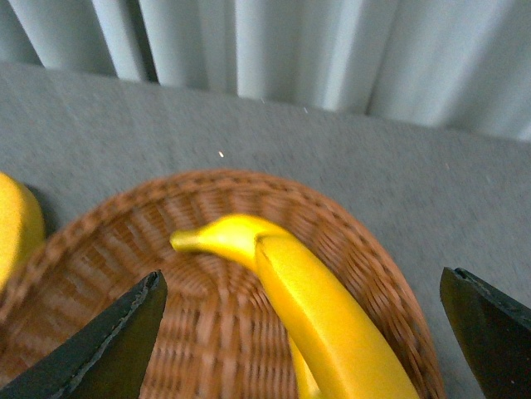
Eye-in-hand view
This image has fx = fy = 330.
Question: Is the banana at 343,359 leftward or rightward of the gripper? Tell me briefly.
Answer: Right, I think.

Question: How big is the gap between the gripper tips and the basket at 221,347? Tell me briefly.
Answer: About 154 millimeters from the basket at 221,347.

Question: How far forward, along the gripper's axis, is the banana at 343,359 from the tips of the jaws? Tell me briefly.
Answer: 20 millimeters in the pointing direction.

Question: Wrist camera view: which way, up or down, to aim the gripper at the banana at 343,359? Answer in a sentence.
Answer: Nudge it down.

